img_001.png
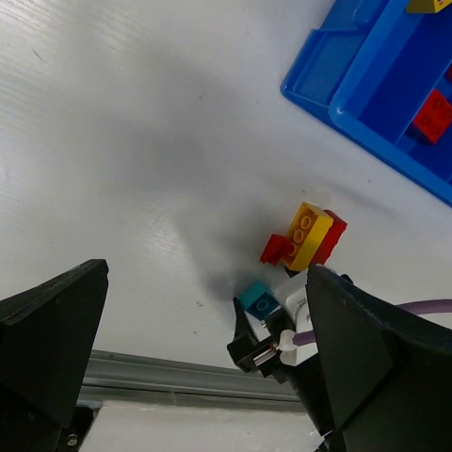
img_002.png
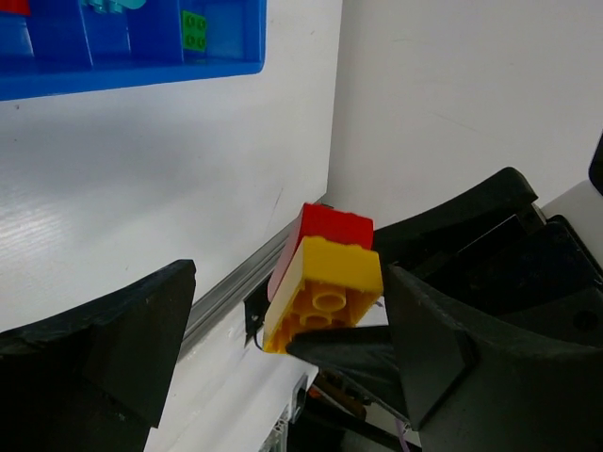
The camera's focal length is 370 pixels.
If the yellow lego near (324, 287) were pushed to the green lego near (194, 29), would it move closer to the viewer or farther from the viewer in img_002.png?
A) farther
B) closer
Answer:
A
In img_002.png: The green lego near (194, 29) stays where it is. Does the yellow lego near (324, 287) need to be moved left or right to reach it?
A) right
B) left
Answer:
B
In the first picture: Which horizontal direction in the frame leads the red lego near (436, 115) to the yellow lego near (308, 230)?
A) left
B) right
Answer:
A
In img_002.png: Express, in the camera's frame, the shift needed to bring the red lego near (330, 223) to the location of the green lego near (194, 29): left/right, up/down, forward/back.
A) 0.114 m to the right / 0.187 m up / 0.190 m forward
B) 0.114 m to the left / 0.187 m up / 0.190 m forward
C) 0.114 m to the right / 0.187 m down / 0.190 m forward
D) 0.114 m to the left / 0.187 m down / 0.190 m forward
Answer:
B
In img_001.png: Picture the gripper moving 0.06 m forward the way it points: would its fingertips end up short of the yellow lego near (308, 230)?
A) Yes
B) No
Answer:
A
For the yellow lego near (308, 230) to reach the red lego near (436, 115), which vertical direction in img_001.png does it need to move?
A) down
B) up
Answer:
B
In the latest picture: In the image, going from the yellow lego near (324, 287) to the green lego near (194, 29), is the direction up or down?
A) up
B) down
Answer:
A
